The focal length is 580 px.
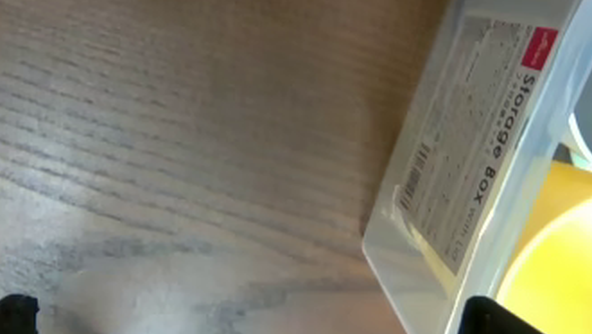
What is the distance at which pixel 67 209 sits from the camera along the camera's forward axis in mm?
233

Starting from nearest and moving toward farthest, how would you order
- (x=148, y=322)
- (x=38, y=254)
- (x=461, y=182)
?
(x=461, y=182)
(x=38, y=254)
(x=148, y=322)

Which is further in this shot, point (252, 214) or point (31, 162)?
point (252, 214)

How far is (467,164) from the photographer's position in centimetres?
19.2

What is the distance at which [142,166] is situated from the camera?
9.26 inches

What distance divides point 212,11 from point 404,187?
0.10 metres

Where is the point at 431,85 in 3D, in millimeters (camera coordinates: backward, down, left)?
(-242, -34, -54)

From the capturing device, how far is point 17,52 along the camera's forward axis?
0.21 metres

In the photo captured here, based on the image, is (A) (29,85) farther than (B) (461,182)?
Yes

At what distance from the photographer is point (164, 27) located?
0.22 meters

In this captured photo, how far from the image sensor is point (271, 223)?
259mm

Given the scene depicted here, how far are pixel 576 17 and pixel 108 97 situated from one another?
16.1 centimetres

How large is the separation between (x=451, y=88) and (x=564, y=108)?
0.208 feet

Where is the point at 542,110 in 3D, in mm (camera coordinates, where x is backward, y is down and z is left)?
(-162, -15, -65)

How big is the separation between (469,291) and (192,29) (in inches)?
5.28

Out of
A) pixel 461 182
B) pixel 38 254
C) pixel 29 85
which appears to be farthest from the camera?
pixel 38 254

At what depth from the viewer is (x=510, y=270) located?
0.584 ft

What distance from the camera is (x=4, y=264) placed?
23.5 centimetres

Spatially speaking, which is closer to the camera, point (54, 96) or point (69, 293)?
point (54, 96)

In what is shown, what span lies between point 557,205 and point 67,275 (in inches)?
7.42

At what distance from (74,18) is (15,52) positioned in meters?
0.03

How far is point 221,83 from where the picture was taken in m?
0.23

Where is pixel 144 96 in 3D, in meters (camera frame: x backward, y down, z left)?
(-0.226, -0.028, 0.060)
